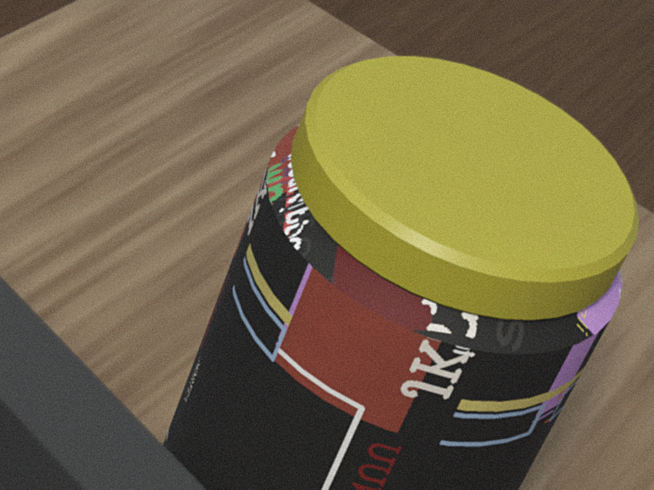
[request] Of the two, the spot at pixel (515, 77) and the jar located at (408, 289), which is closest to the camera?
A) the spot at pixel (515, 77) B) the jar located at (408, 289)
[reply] B) the jar located at (408, 289)
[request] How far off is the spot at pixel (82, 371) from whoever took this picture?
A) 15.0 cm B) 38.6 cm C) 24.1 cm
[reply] C) 24.1 cm
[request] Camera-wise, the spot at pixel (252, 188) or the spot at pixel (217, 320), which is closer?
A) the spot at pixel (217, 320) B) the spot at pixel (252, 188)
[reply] A) the spot at pixel (217, 320)
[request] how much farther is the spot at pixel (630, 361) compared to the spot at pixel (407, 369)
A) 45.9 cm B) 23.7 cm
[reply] B) 23.7 cm
